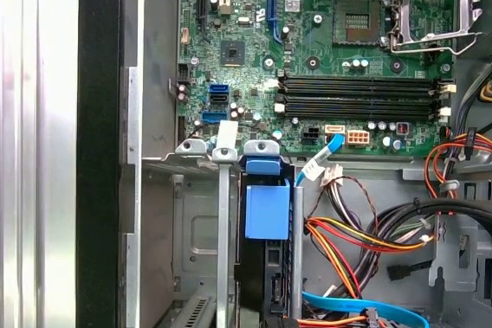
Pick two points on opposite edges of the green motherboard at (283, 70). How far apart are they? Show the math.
Physical size ≈ 24.2 cm
Endpoints: (178, 69), (451, 72)
Size in pixels = √((451 - 178)² + (72 - 69)²) = 273 px
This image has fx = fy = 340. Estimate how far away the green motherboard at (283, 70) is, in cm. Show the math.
Distance from the camera = focal length × physical size / size in pixels = 340 × 24.2 / 273 = 30.1 cm
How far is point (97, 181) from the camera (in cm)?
15.1
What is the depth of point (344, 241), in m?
0.31
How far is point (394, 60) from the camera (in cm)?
30.3
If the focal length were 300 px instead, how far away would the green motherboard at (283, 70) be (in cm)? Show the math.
Distance from the camera = focal length × physical size / size in pixels = 300 × 24.2 / 273 = 26.6 cm
